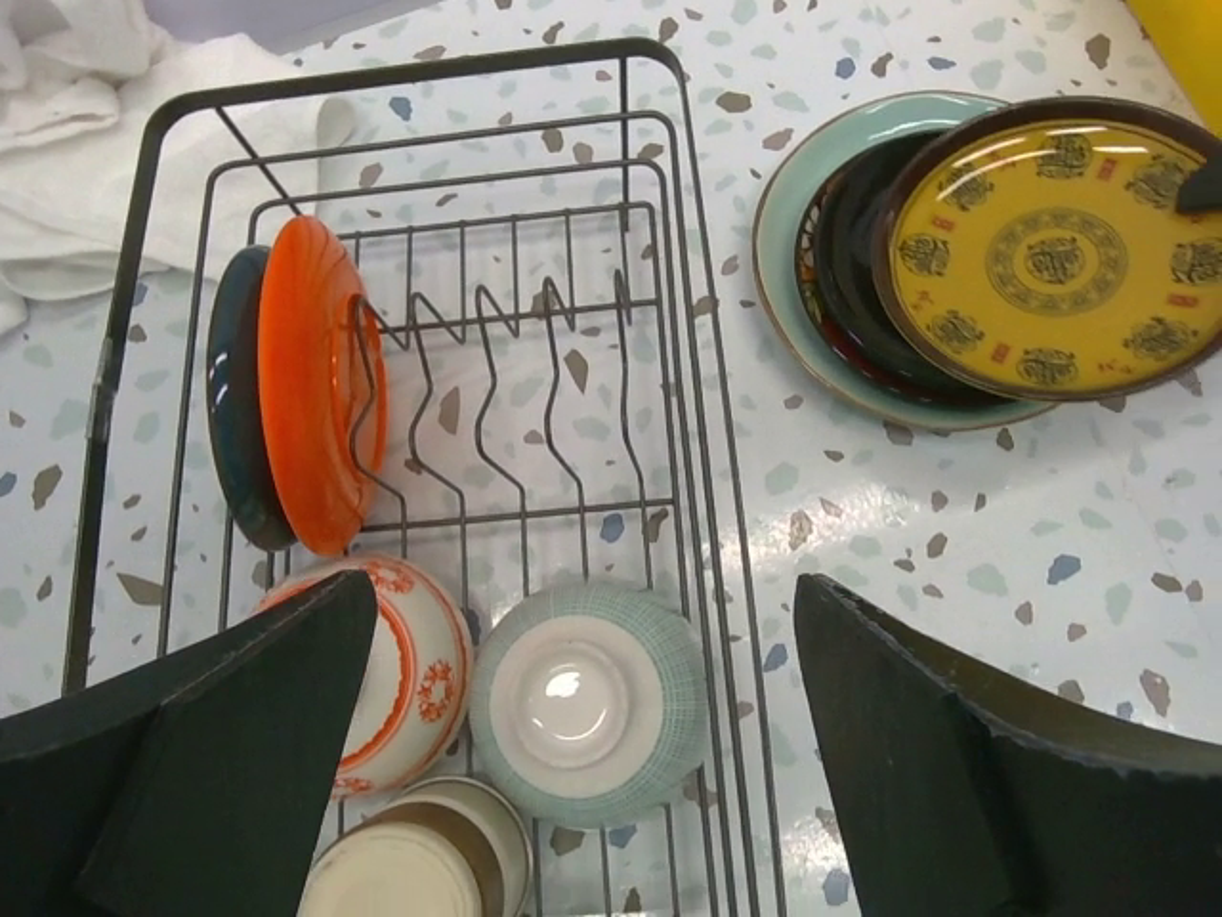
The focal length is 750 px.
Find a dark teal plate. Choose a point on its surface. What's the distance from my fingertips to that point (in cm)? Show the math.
Where the fingertips would meet: at (581, 587), depth ≈ 14.8 cm
Dark teal plate: at (231, 402), depth ≈ 27.9 cm
Ahead = object depth - fingertip depth = 27.9 - 14.8 = 13.1 cm
Right of the fingertips ≈ -13.9 cm
Down from the fingertips ≈ -4.8 cm
Straight-line distance = √(ahead² + right² + down²) = √(13.1² + (-13.9)² + (-4.8)²) = 19.7 cm
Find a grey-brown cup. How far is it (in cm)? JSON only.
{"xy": [411, 872], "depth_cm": 25.3}
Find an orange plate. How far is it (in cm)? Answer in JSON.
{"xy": [323, 383], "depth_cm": 29.1}
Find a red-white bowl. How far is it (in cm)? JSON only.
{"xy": [411, 669], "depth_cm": 31.4}
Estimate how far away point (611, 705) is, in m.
0.290
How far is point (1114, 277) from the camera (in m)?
0.329
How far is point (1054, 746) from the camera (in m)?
0.066
